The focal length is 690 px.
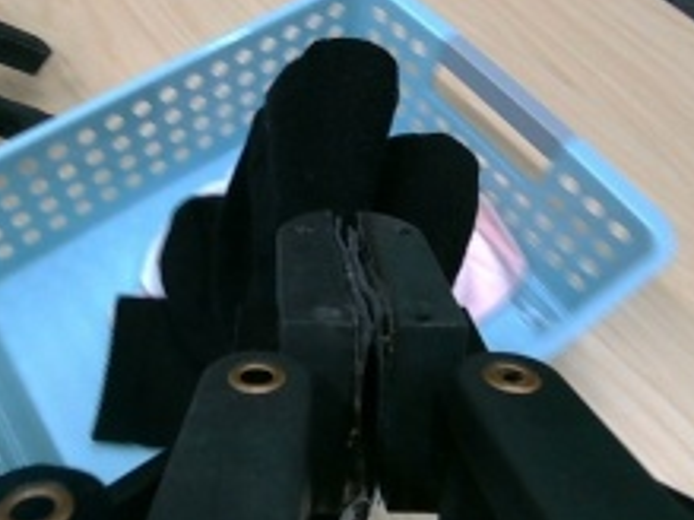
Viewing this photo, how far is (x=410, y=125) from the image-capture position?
1.295ft

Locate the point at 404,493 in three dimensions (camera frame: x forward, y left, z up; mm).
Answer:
(82, -6, -27)

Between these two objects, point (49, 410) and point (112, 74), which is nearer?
point (49, 410)

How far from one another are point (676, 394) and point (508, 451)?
0.330m

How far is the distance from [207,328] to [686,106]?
0.329 m

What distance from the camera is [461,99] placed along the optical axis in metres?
0.433

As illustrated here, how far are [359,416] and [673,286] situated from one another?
344 millimetres

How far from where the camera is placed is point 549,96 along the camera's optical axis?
44.1cm

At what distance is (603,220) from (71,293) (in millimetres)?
262

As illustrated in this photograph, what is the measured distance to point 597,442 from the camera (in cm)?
6.4

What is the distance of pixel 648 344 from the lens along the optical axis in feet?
1.203

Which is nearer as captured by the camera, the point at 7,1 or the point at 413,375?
the point at 413,375

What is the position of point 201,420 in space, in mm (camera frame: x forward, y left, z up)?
(65, 14, -15)

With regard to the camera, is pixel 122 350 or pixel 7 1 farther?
pixel 7 1

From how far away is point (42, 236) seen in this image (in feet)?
1.123

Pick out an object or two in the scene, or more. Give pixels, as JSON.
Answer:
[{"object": "cloth", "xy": [327, 131]}]

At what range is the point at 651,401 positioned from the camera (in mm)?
352

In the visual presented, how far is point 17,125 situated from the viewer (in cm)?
35.2
